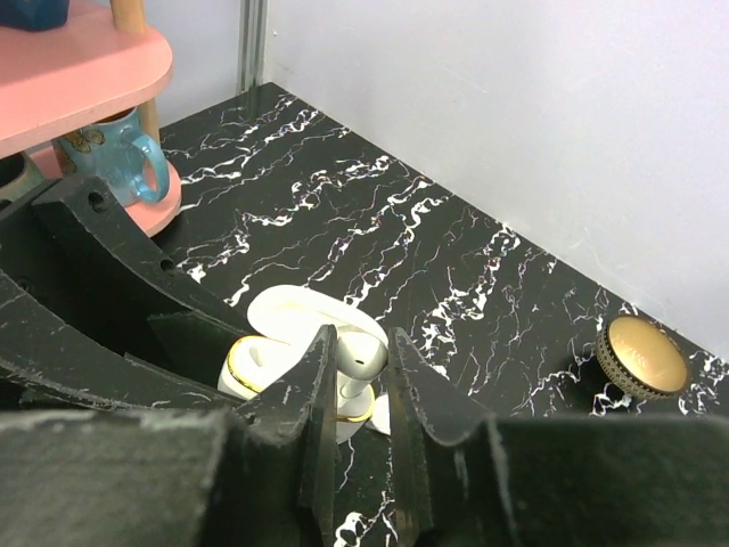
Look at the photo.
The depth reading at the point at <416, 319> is 561 millimeters.
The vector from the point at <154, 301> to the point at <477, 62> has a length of 588 millimeters.
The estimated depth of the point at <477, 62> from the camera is 607 millimeters.
